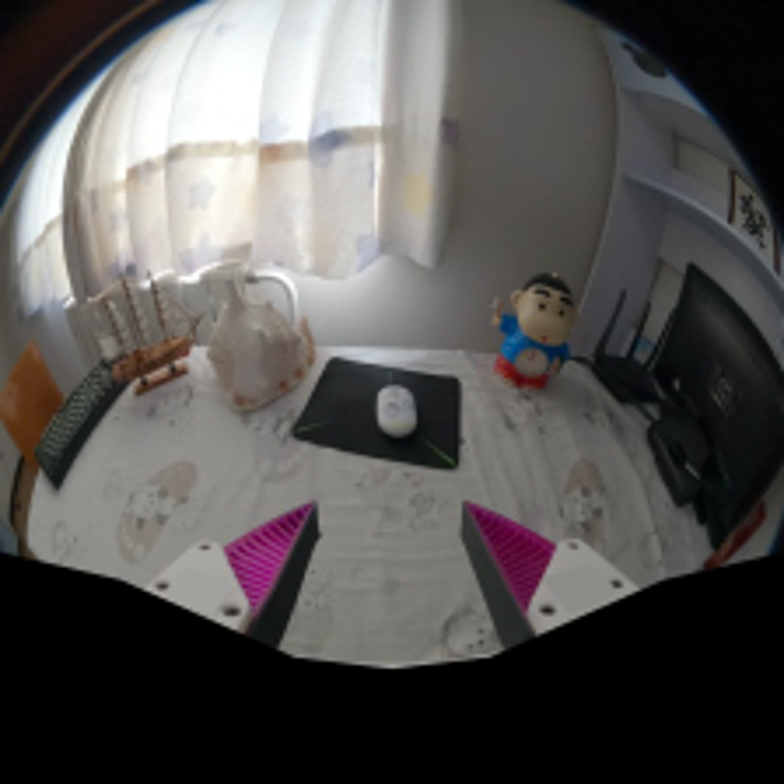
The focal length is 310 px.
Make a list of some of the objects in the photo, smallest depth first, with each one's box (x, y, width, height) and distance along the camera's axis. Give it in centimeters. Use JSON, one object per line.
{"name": "wooden model ship", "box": [98, 276, 105, 120], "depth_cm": 43.1}
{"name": "white computer mouse", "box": [378, 385, 38, 53], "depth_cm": 44.6}
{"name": "cartoon boy figurine", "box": [494, 273, 84, 115], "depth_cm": 45.1}
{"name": "black mouse pad", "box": [294, 357, 168, 112], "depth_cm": 47.6}

